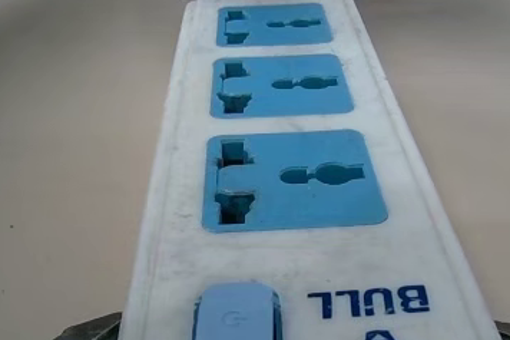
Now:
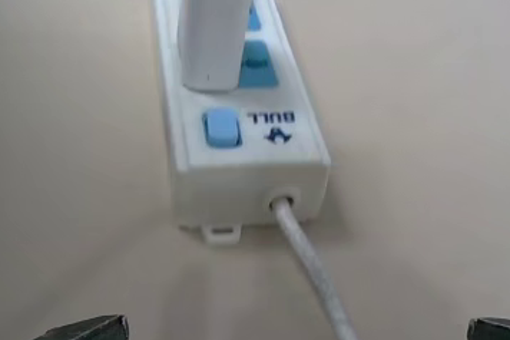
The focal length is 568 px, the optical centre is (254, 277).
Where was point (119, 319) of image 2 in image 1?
on the gripper
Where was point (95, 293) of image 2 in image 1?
out of view
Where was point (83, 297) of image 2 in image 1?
out of view
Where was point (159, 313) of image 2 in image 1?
out of view
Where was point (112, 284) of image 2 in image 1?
out of view
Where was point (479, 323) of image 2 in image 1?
on the gripper
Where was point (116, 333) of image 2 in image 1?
on the gripper
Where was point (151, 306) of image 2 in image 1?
out of view
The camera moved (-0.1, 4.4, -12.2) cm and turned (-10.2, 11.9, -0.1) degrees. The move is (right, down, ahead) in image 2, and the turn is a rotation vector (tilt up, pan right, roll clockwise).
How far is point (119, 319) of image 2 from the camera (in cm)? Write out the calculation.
In image 1: it moves with the camera, so can't triangulate
Depth ≈ 10.3 cm
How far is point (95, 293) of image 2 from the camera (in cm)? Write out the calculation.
In image 1: out of view, so can't triangulate
Depth ≈ 20.9 cm
